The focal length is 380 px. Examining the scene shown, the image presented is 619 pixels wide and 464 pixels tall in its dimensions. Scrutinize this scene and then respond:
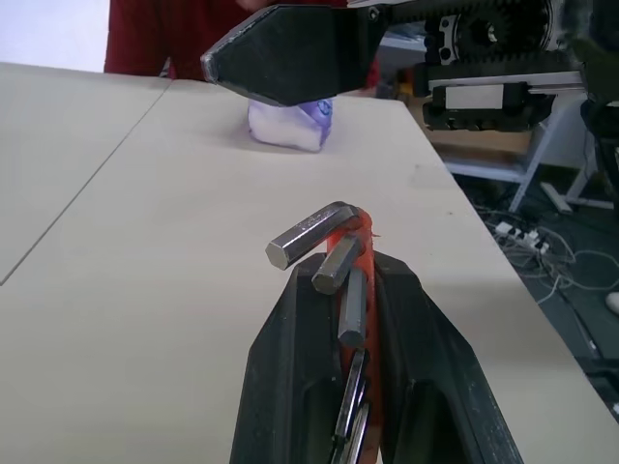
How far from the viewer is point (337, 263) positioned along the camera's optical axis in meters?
0.07

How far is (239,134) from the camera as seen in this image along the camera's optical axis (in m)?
0.47

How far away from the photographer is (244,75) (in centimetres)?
10.6

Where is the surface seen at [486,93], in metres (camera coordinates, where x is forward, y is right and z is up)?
(0.121, 0.056, 0.045)

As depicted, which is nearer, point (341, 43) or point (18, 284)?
point (341, 43)

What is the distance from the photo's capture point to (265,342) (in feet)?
0.21

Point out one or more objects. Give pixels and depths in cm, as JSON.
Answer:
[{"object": "hex key holder", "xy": [359, 246], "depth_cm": 8.1}]

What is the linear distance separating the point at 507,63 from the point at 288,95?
0.222 feet

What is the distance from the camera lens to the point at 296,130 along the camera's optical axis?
44.9 centimetres

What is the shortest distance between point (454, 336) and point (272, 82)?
8.7cm

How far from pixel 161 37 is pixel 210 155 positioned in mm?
482

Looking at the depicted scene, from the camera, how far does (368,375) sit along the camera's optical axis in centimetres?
6.9

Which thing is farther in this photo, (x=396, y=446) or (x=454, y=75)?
(x=454, y=75)

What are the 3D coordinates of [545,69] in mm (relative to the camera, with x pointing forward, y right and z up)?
(111, 69, 49)

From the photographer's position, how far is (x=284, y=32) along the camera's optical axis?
0.11 metres

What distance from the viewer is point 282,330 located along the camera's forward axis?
66 mm

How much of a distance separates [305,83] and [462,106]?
52 millimetres
